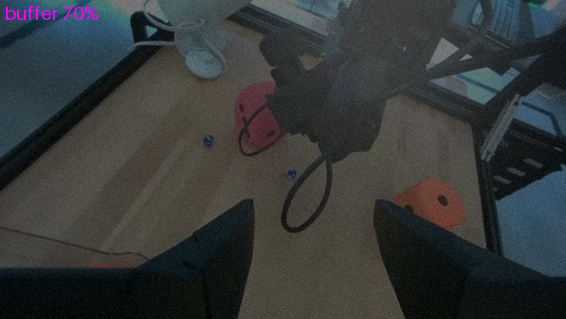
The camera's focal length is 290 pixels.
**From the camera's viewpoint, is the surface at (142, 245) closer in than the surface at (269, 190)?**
Yes

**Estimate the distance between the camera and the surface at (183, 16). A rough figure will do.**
52 centimetres

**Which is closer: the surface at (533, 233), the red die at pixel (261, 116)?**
The red die at pixel (261, 116)

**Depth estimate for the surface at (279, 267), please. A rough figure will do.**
41 centimetres

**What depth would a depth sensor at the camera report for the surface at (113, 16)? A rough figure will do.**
195 centimetres

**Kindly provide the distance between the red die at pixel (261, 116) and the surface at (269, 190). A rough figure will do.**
12 centimetres

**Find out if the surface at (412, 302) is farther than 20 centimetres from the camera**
No

